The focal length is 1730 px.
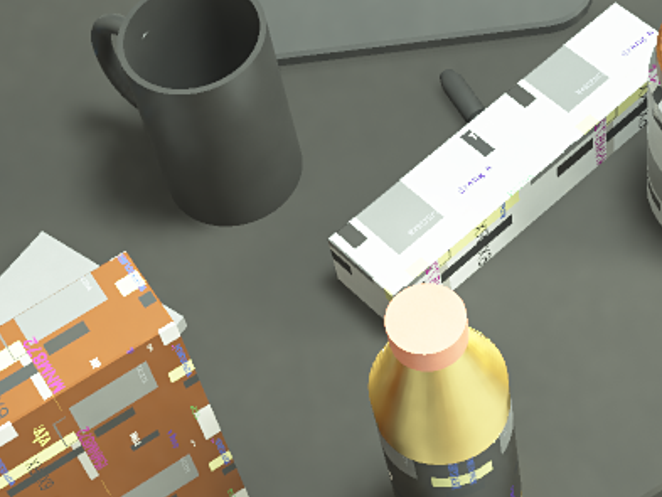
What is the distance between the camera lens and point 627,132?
2.808 feet

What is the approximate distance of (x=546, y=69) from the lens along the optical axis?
84.7 cm

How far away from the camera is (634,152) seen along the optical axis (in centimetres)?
85.8

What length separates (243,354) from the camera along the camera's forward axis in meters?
0.827

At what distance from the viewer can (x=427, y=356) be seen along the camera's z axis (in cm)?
62.8

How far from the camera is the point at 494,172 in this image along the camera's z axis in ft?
2.686

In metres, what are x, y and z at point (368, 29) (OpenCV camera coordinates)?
(0.020, -0.116, 0.912)

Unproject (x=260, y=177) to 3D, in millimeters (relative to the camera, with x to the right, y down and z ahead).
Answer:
(-34, -34, 843)

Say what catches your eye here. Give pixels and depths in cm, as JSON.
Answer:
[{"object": "bottle", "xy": [447, 427], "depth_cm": 65.6}]

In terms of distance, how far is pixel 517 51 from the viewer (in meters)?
0.903

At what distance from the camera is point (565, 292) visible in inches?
32.29
